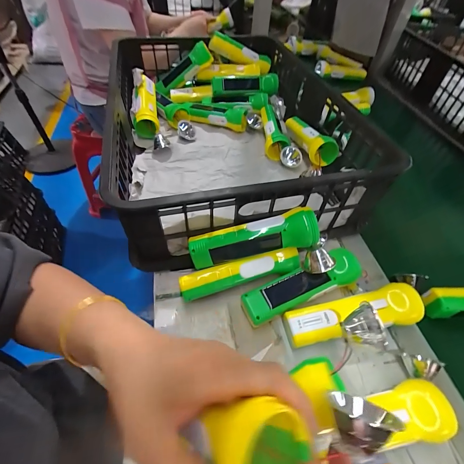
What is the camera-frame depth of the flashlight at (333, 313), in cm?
32.8
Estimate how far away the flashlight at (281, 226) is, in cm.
34.4
